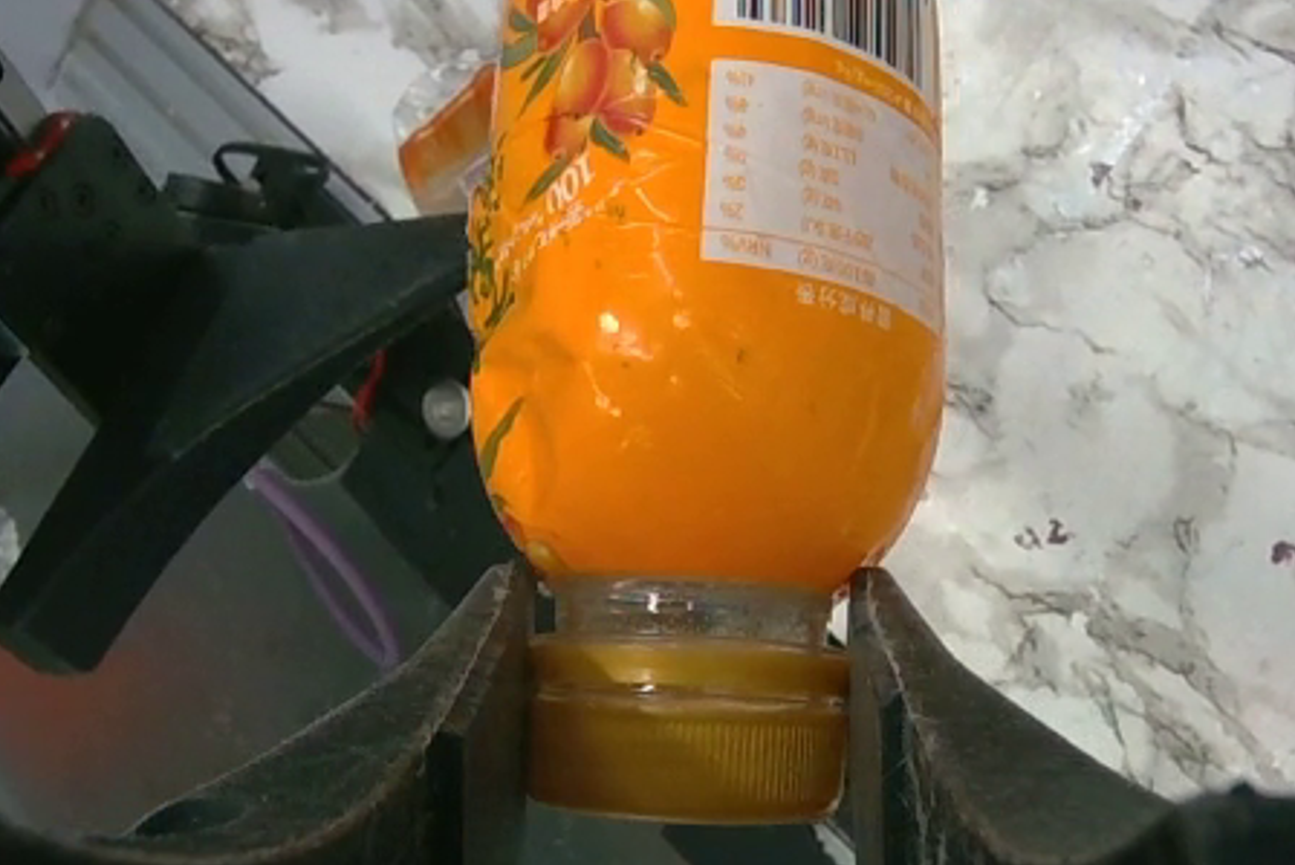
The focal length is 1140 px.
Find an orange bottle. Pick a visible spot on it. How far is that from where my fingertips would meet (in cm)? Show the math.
Where the fingertips would meet: pixel (710, 588), depth ≈ 14.9 cm
Orange bottle: pixel (709, 256), depth ≈ 12.5 cm
Forward = object depth - fingertip depth = 12.5 - 14.9 = -2.4 cm
Right of the fingertips ≈ 0.1 cm
Down from the fingertips ≈ -4.0 cm
Distance = √(forward² + right² + down²) = √((-2.4)² + 0.1² + (-4.0)²) = 4.7 cm
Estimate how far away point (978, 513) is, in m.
0.444
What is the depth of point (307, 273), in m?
0.239
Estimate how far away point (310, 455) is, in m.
0.601
